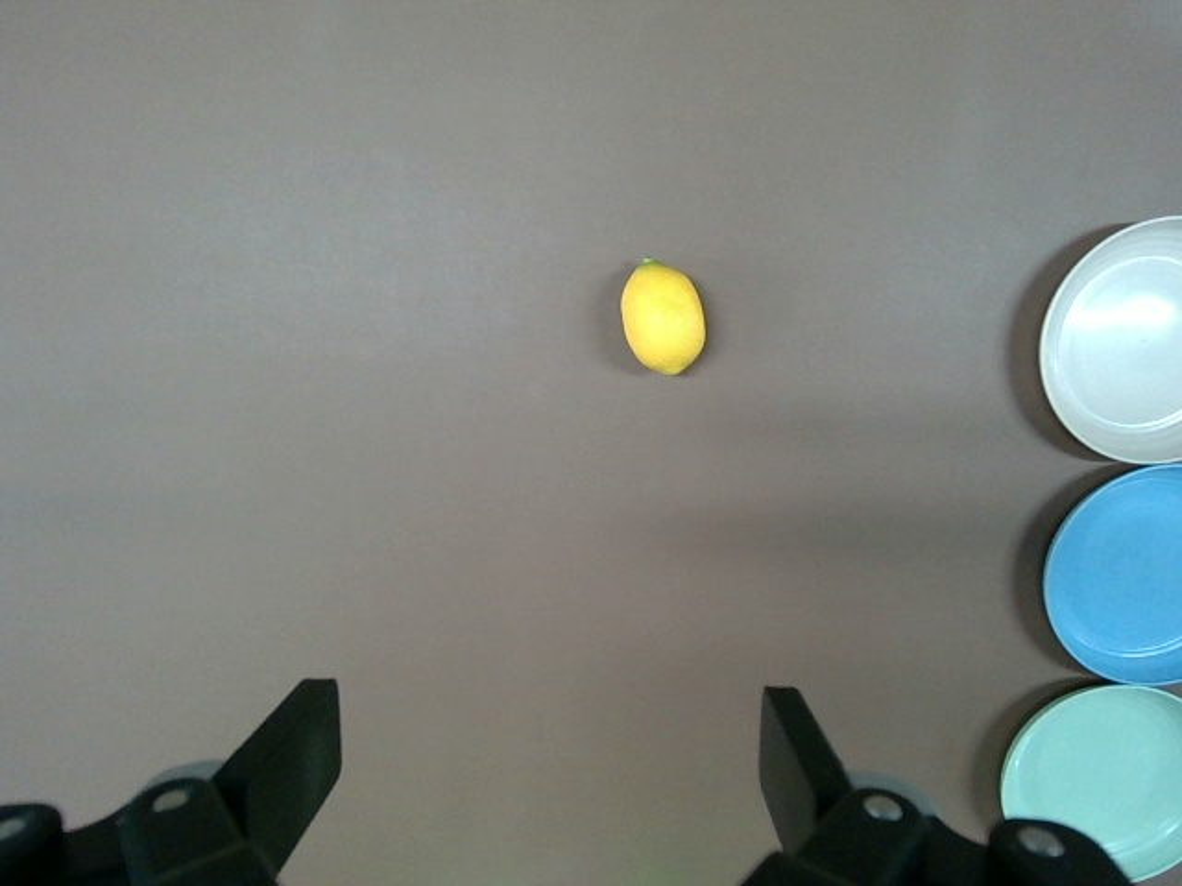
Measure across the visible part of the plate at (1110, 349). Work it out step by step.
True size ≈ 18.0 cm
Edges: (1110, 237), (1110, 456)
Apparent size = 456 - 237 = 219 px
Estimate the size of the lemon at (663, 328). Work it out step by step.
True size ≈ 8.3 cm
Edges: (663, 264), (663, 371)
Apparent size = 371 - 264 = 107 px
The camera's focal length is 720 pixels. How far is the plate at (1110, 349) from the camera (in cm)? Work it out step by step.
Depth = focal length * true size / apparent size = 720 * 18.0 / 219 = 59.2 cm
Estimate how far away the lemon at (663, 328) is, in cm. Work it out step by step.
Depth = focal length * true size / apparent size = 720 * 8.3 / 107 = 55.9 cm
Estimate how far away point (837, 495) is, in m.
0.62
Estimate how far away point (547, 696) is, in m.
0.66
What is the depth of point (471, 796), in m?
0.67
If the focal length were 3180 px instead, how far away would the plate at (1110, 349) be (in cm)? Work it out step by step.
Depth = focal length * true size / apparent size = 3180 * 18.0 / 219 = 261.4 cm
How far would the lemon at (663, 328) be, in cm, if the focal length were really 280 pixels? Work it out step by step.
Depth = focal length * true size / apparent size = 280 * 8.3 / 107 = 21.7 cm
